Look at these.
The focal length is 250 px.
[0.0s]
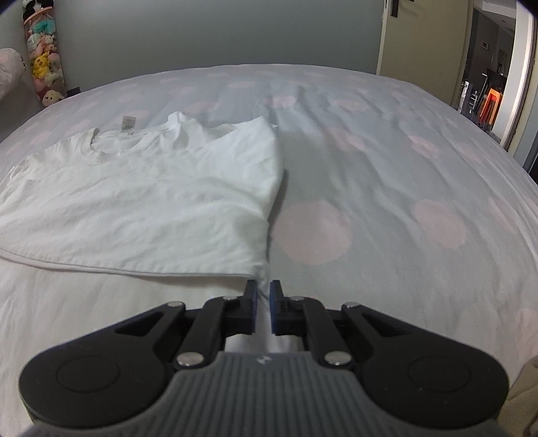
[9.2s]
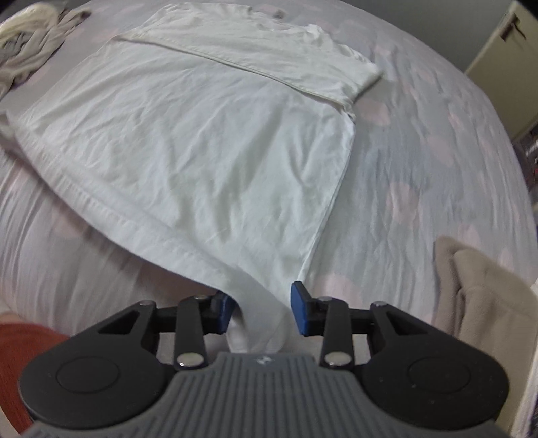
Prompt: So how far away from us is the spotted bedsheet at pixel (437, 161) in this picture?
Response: around 13.5 inches

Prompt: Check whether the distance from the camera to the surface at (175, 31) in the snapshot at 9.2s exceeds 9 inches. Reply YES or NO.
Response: YES

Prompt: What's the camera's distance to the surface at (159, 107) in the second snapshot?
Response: around 12.1 inches

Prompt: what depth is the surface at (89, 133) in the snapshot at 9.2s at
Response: around 10.8 inches

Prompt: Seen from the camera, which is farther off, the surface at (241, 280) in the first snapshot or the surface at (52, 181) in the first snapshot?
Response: the surface at (52, 181) in the first snapshot

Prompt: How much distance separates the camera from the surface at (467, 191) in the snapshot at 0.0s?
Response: around 10.6 inches

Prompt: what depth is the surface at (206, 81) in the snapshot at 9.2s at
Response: around 13.5 inches

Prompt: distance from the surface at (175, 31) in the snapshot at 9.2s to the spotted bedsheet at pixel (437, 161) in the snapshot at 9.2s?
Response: around 21.5 inches

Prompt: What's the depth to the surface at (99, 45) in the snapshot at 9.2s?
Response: around 13.0 inches

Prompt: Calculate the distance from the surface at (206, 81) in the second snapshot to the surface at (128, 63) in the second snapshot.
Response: around 6.3 inches

